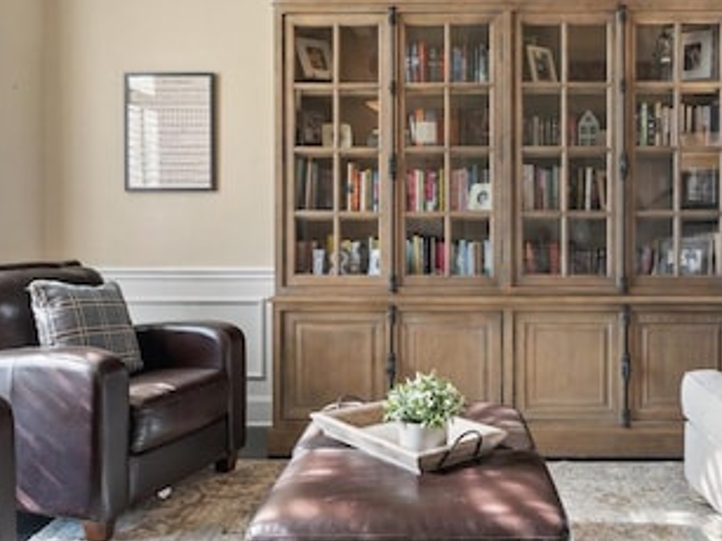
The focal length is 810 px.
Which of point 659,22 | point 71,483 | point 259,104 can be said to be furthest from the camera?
point 259,104

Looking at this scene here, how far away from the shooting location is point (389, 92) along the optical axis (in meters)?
3.54

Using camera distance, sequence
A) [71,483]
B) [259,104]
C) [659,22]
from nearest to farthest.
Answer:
1. [71,483]
2. [659,22]
3. [259,104]

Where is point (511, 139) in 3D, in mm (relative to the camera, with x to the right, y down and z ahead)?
(667, -578, 3512)

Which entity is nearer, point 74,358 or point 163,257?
point 74,358

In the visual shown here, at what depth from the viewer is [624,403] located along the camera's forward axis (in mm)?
3469

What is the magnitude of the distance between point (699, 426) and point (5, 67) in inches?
132

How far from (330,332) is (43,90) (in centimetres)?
194

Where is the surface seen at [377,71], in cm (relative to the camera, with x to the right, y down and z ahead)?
(8, -89, 359)

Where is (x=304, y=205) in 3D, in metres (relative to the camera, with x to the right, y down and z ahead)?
(-0.25, -0.30, 3.67)

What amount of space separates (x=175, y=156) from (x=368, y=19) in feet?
4.03

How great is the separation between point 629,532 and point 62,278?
246cm

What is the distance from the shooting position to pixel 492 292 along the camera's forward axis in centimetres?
352

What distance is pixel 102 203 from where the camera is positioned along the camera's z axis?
4.18 m

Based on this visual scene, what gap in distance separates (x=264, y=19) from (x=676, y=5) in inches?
76.8

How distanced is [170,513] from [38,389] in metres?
0.66

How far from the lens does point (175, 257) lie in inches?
164

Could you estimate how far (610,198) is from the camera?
3.50 m

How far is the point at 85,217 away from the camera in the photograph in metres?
4.19

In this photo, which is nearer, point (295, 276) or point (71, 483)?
point (71, 483)

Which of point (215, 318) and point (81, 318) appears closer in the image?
point (81, 318)

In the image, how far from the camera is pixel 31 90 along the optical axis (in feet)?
13.3

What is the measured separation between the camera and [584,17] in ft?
11.2
